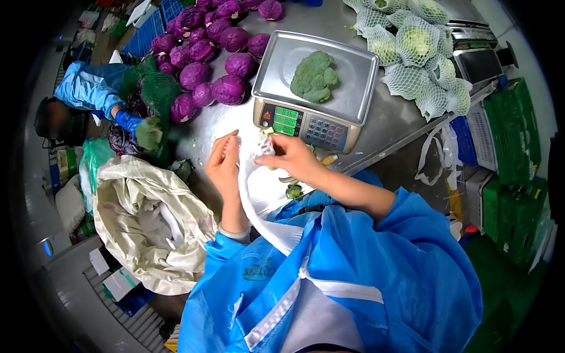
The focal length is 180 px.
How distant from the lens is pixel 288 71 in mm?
465

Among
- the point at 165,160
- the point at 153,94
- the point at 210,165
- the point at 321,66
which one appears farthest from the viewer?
the point at 165,160

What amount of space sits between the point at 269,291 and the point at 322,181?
20.4cm

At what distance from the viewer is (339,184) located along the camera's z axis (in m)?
0.316

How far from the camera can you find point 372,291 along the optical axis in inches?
5.09

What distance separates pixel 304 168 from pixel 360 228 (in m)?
0.137

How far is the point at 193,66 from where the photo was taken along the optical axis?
52.5cm

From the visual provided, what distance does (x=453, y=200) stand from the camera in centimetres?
120.8

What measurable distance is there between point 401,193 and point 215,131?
0.648m

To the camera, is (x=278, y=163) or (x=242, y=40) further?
(x=242, y=40)

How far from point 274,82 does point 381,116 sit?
369mm

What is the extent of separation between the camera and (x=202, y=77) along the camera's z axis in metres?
0.558

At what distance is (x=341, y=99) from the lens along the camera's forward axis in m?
0.461

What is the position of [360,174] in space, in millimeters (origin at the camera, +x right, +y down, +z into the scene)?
(288, -12, 660)

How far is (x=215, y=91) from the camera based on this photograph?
0.512 m

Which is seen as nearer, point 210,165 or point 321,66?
point 210,165

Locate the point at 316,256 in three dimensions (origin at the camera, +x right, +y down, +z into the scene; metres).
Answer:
(0.035, 0.094, 0.199)

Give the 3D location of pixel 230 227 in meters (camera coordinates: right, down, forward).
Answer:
(-0.115, 0.101, 0.352)

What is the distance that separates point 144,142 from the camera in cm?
47.1

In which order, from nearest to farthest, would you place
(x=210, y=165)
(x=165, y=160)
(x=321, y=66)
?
(x=210, y=165), (x=321, y=66), (x=165, y=160)

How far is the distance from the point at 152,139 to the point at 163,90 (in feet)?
0.621

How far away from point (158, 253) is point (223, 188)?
1.971 ft

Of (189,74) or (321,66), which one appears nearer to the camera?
(321,66)
